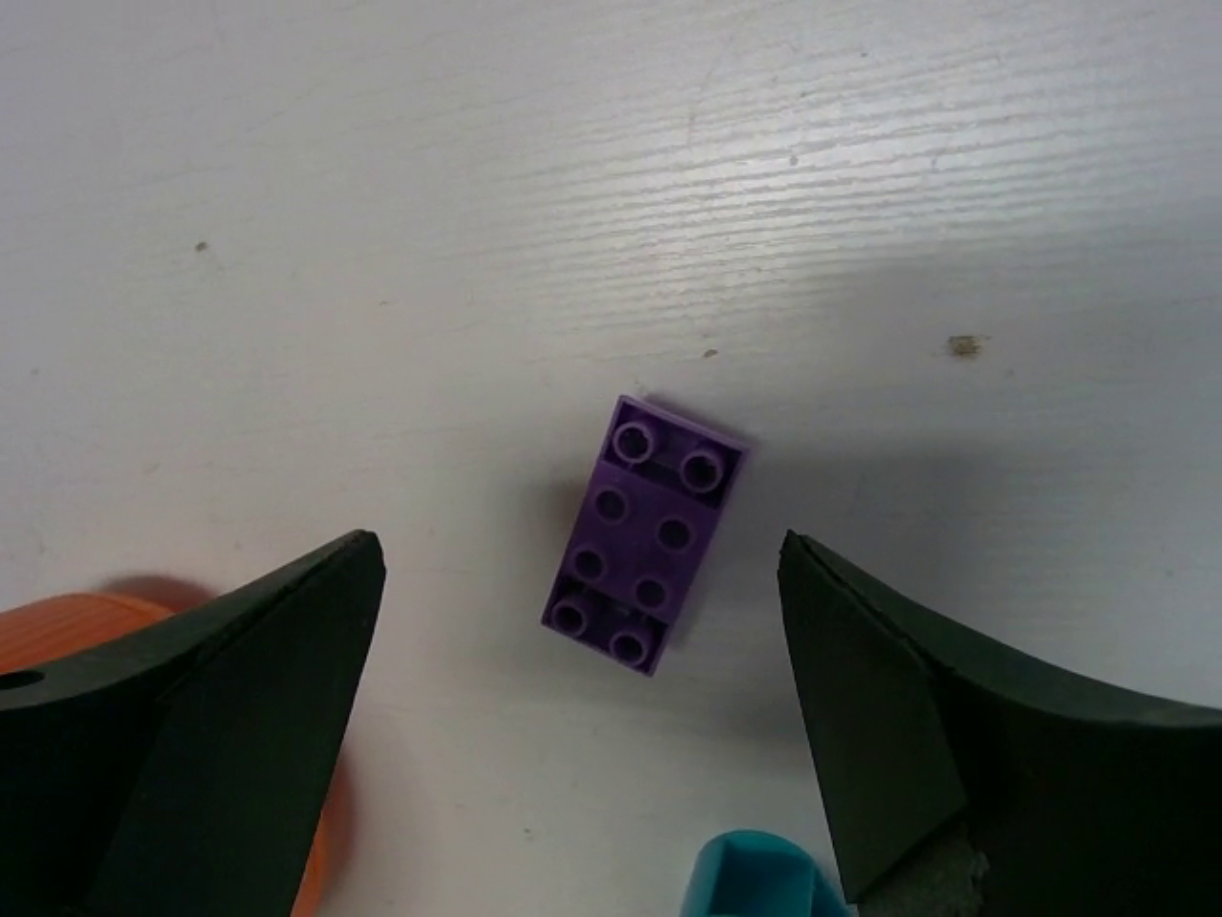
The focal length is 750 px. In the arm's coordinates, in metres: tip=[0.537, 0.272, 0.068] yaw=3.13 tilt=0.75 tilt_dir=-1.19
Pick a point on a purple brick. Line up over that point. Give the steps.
Purple brick: at (642, 535)
Where the gripper would land: (623, 518)
Gap right in the image ~ 0.004 m
Gap up in the image ~ -0.004 m
Image right, in the arm's axes = (cos(yaw), sin(yaw)) = (cos(3.13), sin(3.13)) = (-1.000, 0.012)
Image up, in the arm's axes = (-sin(yaw), cos(yaw)) = (-0.012, -1.000)
Move = gap right * image right + gap up * image up = 0.004 * (-1.000, 0.012) + (-0.004) * (-0.012, -1.000) = (-0.004, 0.004) m
Goal = tip + move = (0.537, 0.272) + (-0.004, 0.004) = (0.533, 0.276) m
Distance to move = sqrt((-0.004)**2 + 0.004**2) = 0.006 m
Lined up before moving (within 0.02 m)? 0.006 < 0.02, so yes
